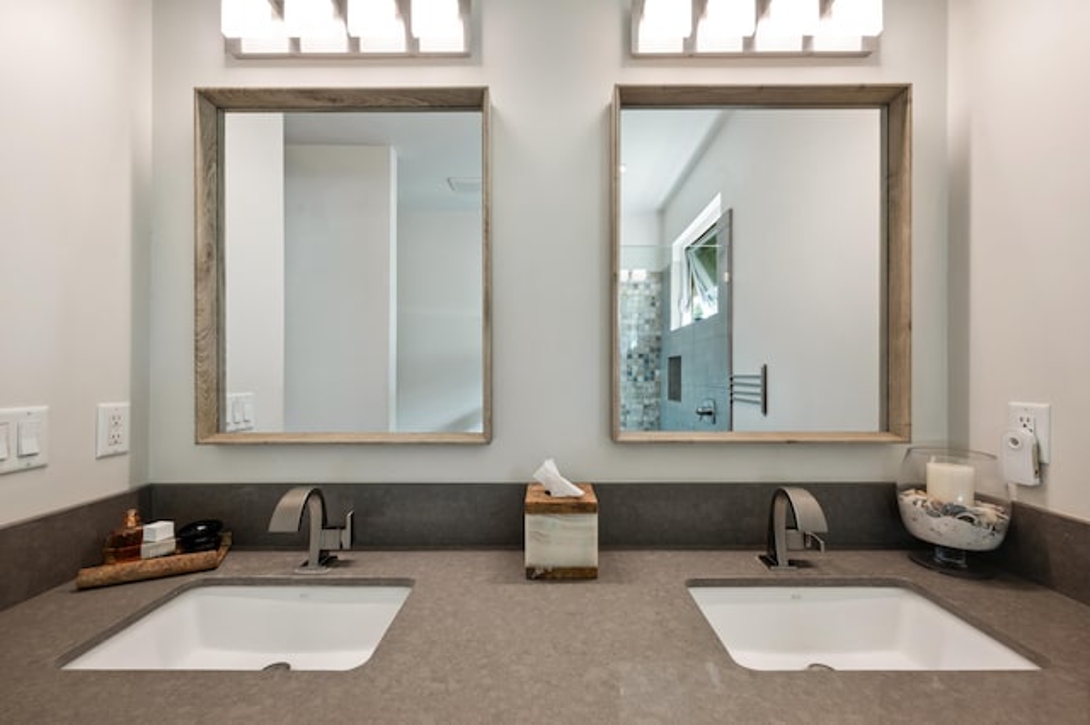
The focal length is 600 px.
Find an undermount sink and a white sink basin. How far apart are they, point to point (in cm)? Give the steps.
Undermount sink: at (254, 628), depth ≈ 98.6 cm
White sink basin: at (845, 630), depth ≈ 97.6 cm
Difference in the image plane ≈ 96.2 cm
Depth difference = 98.6 - 97.6 = 1.0 cm
Total distance = √(difference in the image plane² + depth difference²) = √(96.2² + 1.0²) = 96.2 cm
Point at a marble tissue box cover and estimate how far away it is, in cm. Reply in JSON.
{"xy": [561, 535], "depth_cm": 96.9}
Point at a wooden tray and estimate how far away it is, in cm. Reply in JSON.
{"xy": [152, 567], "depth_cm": 97.5}
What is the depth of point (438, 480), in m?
1.126
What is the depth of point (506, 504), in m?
1.116
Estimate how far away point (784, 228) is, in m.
1.162
